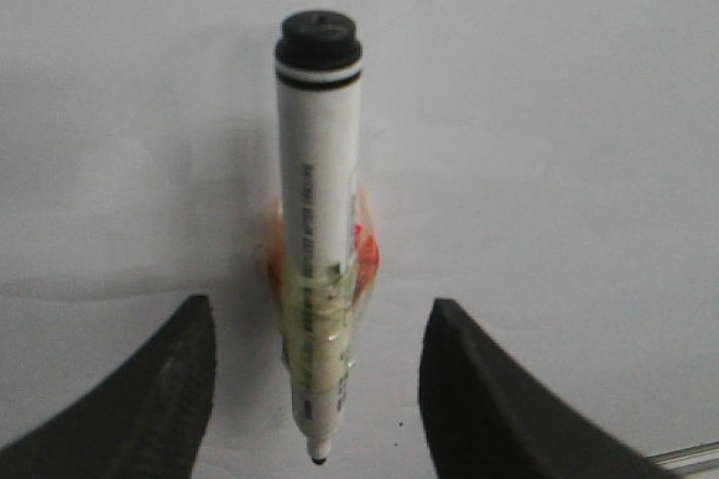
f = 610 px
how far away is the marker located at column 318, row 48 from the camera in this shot 10.6cm.
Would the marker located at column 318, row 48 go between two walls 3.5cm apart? Yes.
